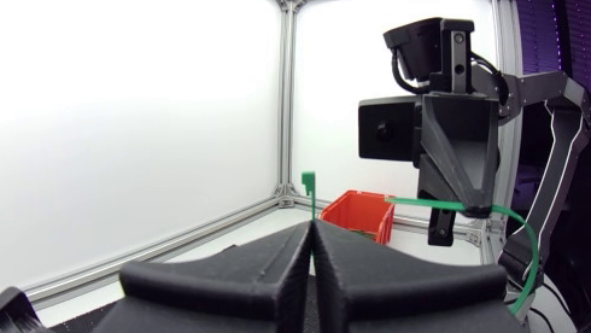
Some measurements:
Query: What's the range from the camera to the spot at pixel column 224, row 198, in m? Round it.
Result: 0.81 m.
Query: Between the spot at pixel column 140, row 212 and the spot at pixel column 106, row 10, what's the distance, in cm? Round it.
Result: 46 cm.
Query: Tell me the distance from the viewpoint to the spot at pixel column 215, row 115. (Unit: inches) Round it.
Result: 29 in.
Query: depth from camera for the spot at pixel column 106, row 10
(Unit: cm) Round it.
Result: 40 cm.
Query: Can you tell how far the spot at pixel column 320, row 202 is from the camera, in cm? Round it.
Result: 95 cm.
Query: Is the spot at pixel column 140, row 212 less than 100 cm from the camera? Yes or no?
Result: Yes.
